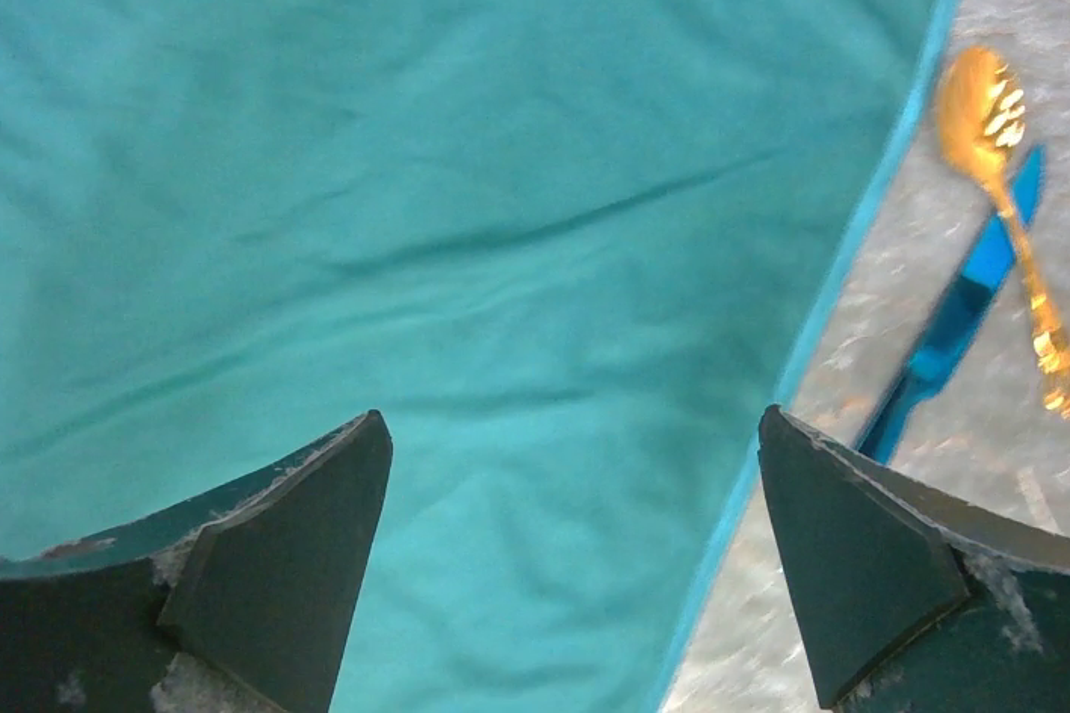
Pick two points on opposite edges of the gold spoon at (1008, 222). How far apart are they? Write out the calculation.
Actual span ~ 16.2 cm
Edge pixels: (964, 50), (1058, 413)
Apparent span = sqrt((1058 - 964)**2 + (413 - 50)**2) = 375 px
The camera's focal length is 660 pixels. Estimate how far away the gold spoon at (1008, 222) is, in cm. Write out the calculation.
Distance = focal length * actual span / apparent span = 660 * 16.2 / 375 = 28.5 cm
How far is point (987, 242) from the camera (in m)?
0.286
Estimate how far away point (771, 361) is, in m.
0.299
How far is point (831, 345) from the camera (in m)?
0.296
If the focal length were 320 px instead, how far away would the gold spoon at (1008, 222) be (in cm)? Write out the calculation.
Distance = focal length * actual span / apparent span = 320 * 16.2 / 375 = 13.8 cm
